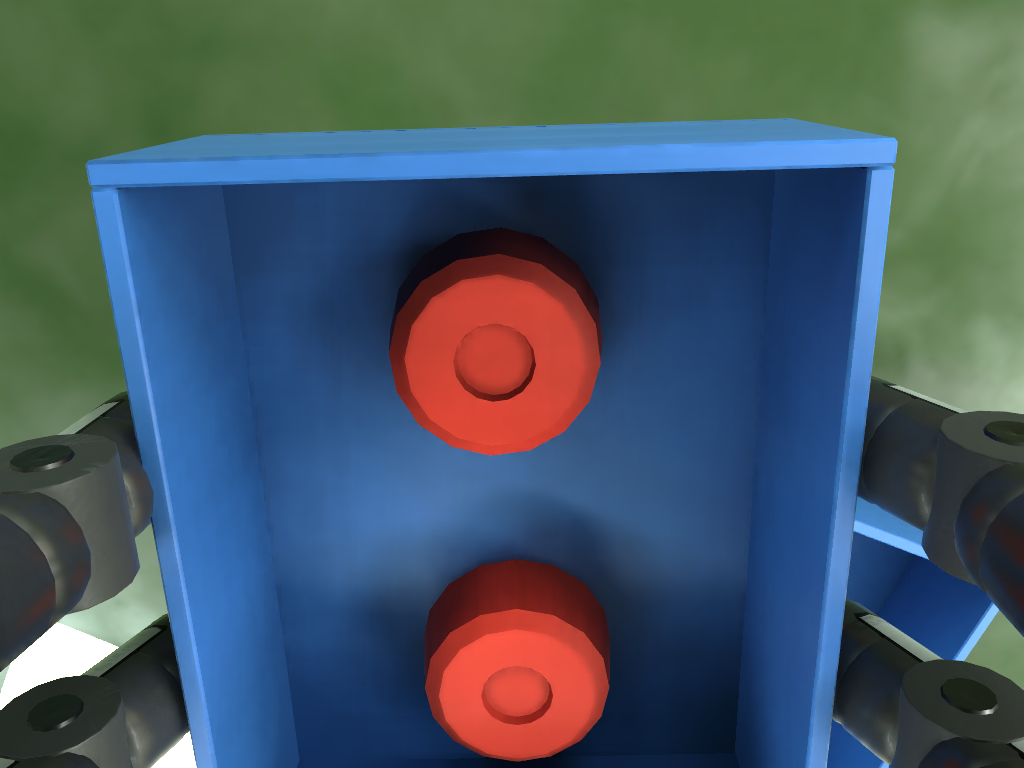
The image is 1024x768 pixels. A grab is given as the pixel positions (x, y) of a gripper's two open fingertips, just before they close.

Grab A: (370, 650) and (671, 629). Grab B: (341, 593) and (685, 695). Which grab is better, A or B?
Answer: A

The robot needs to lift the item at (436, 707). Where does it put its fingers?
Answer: [[372, 646], [667, 645]]

